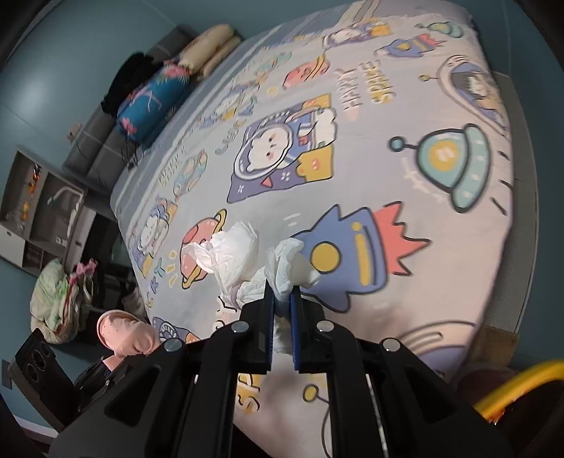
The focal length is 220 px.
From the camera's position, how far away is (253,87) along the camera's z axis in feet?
2.179

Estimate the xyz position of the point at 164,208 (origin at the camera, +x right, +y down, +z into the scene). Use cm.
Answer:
(-39.6, -7.1, 65.6)

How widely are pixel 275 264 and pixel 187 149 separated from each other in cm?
79.0

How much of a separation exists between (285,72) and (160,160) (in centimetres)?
74.2

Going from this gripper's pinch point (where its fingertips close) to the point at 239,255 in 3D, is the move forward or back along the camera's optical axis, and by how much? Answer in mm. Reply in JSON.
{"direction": "forward", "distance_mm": 20}

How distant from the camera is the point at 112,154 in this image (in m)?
1.387

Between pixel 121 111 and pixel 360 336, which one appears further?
pixel 121 111

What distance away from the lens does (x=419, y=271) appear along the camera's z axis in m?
0.211

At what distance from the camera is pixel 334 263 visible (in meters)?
0.278

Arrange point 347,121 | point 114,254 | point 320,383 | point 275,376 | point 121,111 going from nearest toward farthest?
point 320,383
point 275,376
point 347,121
point 121,111
point 114,254

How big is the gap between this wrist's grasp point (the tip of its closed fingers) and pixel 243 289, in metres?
0.027

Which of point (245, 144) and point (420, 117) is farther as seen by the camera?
point (245, 144)

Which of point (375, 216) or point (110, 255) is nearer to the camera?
point (375, 216)

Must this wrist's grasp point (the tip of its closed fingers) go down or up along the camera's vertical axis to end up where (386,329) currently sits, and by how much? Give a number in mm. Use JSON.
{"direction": "down", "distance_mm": 78}

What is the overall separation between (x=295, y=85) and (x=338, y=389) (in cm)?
64.4

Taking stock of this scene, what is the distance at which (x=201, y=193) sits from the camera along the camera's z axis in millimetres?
545

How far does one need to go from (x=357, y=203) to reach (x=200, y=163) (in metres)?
0.518

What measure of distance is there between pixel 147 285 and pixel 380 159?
2.154 feet

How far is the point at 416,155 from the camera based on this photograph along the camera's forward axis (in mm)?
258

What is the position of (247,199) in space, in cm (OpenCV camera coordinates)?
(-6.7, -5.9, 42.6)

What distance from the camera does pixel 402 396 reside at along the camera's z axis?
0.145ft

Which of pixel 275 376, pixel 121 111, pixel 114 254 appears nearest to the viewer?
pixel 275 376

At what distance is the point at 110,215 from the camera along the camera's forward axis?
4.318ft

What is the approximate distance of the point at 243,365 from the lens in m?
0.069

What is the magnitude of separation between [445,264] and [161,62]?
1.896 m

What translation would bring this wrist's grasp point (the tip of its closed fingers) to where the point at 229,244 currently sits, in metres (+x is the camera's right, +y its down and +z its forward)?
(-0.039, -0.025, 0.024)

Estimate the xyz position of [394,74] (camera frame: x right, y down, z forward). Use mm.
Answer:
(242, -331, 328)
